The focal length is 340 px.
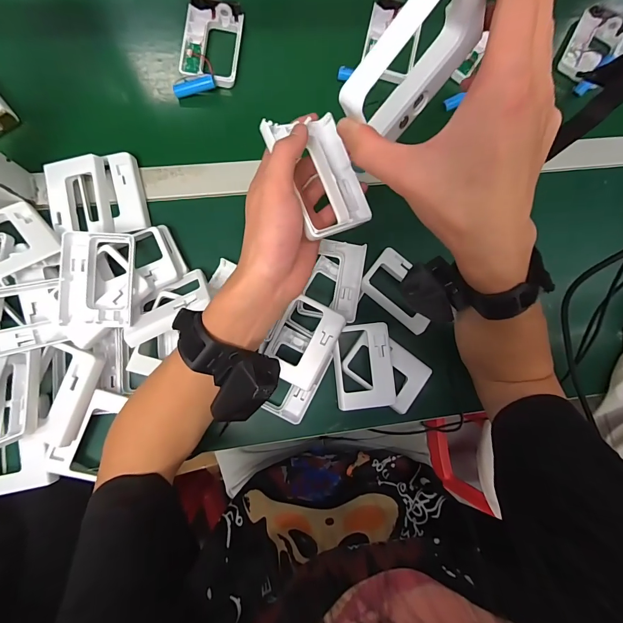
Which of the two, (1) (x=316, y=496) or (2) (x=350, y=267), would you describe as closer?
(2) (x=350, y=267)

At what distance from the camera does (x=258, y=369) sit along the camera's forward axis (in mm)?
242

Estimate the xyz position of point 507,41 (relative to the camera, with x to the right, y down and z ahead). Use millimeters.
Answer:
(89, -122, 155)

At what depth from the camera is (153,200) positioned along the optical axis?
0.41 metres

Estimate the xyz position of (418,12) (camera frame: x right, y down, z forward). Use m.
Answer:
(0.052, -0.144, 0.164)

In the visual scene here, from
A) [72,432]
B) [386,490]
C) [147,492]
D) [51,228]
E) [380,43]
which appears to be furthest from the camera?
[386,490]

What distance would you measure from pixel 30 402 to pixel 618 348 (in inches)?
26.42

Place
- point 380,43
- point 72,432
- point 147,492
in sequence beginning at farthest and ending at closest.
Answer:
point 72,432 → point 147,492 → point 380,43

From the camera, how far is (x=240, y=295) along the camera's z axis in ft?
0.79

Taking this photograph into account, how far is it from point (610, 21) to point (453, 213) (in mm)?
580

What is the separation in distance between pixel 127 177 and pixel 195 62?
0.17 metres

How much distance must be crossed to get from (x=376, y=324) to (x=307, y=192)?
166mm

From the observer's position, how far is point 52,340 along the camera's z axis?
1.138 feet

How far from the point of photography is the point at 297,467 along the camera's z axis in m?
0.47

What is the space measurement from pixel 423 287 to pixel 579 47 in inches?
20.06

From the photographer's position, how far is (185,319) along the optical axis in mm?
268

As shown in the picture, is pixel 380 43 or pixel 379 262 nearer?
pixel 380 43

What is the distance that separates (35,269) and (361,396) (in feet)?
1.22

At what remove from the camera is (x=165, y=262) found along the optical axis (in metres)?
0.37

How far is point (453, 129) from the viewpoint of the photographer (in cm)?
17.3

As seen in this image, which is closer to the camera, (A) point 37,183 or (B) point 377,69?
(B) point 377,69

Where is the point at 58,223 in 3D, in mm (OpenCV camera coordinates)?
(-281, -98, 378)

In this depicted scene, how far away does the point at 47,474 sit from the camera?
0.36 metres
